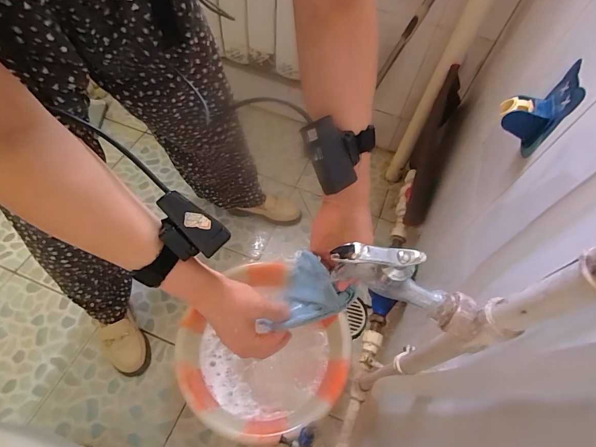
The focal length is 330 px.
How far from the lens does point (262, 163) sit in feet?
3.878

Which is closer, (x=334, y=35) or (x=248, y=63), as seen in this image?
(x=334, y=35)

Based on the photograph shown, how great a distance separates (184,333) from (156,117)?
489 mm

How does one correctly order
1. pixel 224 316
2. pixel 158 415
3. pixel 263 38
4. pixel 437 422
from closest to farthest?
pixel 224 316 → pixel 437 422 → pixel 158 415 → pixel 263 38

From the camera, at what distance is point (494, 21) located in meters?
0.809

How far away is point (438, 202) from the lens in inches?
31.45

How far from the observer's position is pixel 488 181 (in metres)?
0.542

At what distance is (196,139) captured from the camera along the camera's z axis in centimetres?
71.3

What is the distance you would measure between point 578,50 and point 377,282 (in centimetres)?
40.9

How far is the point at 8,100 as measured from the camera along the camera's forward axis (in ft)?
0.764

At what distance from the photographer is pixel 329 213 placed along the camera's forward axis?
388 mm

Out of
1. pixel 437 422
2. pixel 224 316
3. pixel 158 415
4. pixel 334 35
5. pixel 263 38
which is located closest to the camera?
pixel 334 35

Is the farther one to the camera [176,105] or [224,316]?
[176,105]

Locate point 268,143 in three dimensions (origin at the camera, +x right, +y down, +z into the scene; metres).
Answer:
(-0.109, -0.294, 1.216)

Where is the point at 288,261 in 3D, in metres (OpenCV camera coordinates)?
(-0.029, 0.116, 1.013)

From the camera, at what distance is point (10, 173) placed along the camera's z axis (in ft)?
0.774

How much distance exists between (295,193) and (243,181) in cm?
25.3

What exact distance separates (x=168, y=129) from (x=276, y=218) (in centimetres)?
41.5

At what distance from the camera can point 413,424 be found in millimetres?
485

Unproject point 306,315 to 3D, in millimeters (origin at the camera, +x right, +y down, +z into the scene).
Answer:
(10, 104, 378)

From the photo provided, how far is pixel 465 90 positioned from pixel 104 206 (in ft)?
3.258

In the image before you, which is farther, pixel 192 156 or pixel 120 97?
pixel 192 156

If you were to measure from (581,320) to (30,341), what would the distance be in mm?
1098
